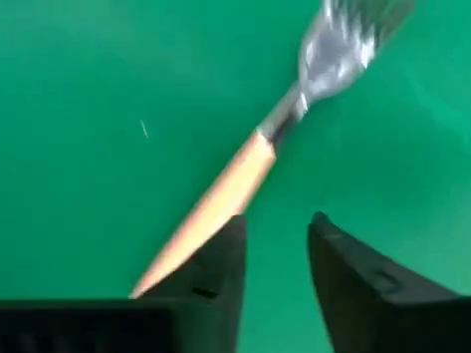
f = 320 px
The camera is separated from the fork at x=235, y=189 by 138 millimeters.
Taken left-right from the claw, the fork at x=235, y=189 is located 19 millimeters to the left.
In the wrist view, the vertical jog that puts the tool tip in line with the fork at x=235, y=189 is 4 millimeters up.
